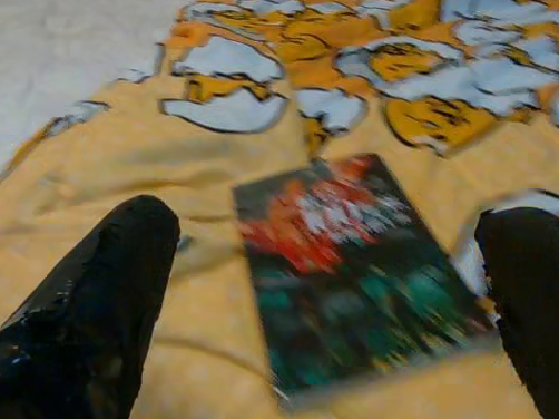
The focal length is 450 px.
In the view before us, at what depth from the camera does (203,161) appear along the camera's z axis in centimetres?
42.1

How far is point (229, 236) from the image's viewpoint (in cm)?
36.2

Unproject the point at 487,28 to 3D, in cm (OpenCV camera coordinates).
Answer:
(34.4, -30.0, 72.5)

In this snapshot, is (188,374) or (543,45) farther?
(543,45)

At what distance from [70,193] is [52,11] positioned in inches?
36.34

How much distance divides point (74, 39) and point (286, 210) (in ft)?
2.41

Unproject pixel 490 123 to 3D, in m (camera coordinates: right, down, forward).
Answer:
(0.223, -0.091, 0.469)

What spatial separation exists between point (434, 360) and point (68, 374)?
244 mm

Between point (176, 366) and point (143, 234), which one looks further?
point (176, 366)

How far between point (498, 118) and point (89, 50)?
703mm

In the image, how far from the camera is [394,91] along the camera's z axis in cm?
53.8

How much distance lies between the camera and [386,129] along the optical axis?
0.46 m

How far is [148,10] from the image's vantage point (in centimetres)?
102.7

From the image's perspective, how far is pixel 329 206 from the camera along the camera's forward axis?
14.56 inches

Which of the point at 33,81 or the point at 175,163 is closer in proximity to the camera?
the point at 175,163

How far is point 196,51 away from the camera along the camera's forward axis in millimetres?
597

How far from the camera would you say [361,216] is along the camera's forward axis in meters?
0.36
